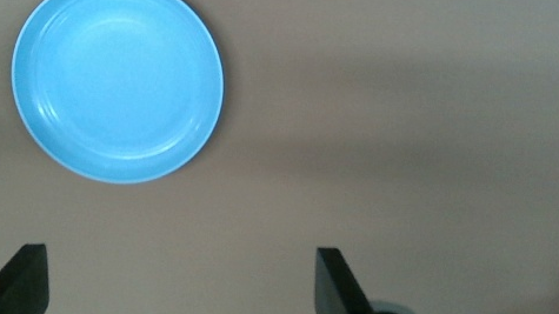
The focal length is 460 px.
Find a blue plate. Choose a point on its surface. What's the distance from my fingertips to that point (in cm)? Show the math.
Where the fingertips would meet: at (185, 258), depth ≈ 16.4 cm
Blue plate: at (117, 73), depth ≈ 44.1 cm
Ahead = object depth - fingertip depth = 44.1 - 16.4 = 27.7 cm
Right of the fingertips ≈ -8.5 cm
Down from the fingertips ≈ -7.8 cm
Straight-line distance = sqrt(ahead^2 + right^2 + down^2) = sqrt(27.7^2 + (-8.5)^2 + (-7.8)^2) = 30.0 cm
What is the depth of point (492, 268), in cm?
48.7
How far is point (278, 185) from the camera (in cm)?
47.0
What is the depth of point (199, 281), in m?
0.501
